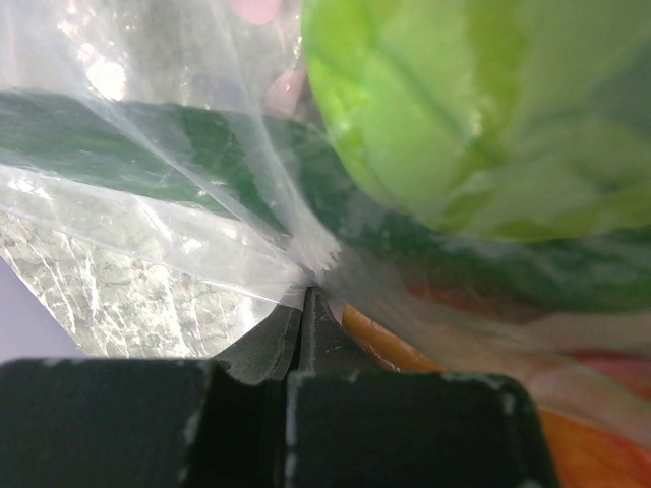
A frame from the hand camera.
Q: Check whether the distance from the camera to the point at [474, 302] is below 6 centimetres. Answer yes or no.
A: No.
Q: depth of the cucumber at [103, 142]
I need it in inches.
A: About 5.7 inches.
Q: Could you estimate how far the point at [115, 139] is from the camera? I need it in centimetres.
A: Looks like 14.3 centimetres.
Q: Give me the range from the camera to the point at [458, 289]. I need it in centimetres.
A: It's 13.2 centimetres away.
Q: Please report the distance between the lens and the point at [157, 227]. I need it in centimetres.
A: Estimated at 16.1 centimetres.
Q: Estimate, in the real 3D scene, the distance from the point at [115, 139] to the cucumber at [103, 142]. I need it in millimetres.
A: approx 6 millimetres
